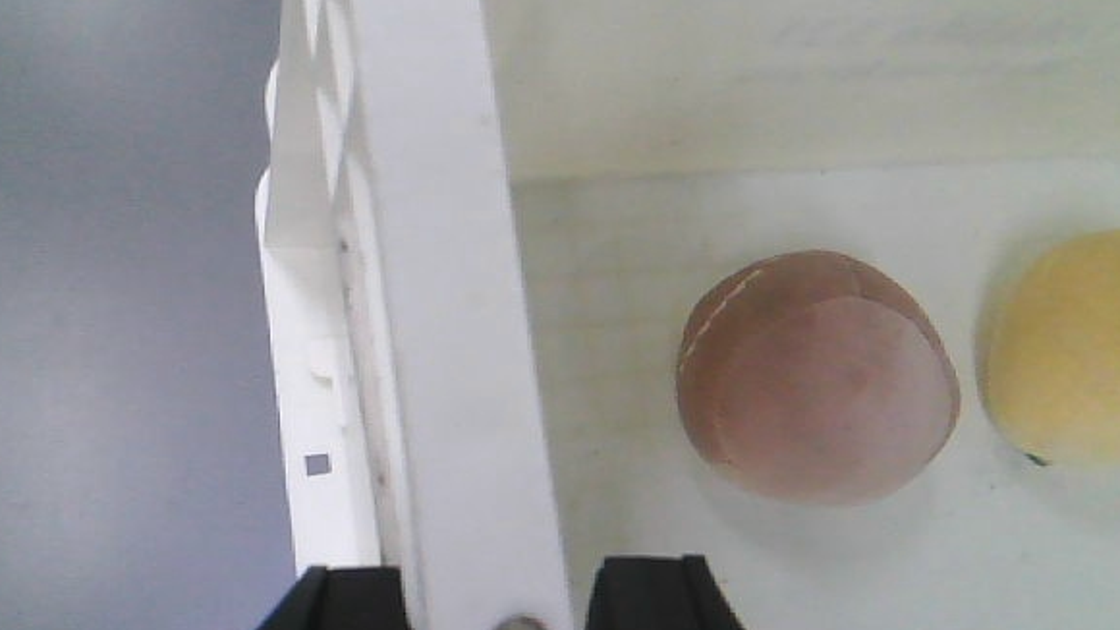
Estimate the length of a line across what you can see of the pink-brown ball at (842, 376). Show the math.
Actual span ≈ 8.8 cm
Edge pixels: (676, 376), (954, 376)
Span in pixels = 954 - 676 = 278 px
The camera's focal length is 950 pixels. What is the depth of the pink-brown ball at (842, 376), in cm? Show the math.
Distance = focal length × actual span / span in pixels = 950 × 8.8 / 278 = 30.1 cm
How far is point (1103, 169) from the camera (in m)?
0.405
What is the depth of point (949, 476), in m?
0.357
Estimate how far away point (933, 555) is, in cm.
34.9
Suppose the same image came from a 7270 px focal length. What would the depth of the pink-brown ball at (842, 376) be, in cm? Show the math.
Distance = focal length × actual span / span in pixels = 7270 × 8.8 / 278 = 230.1 cm
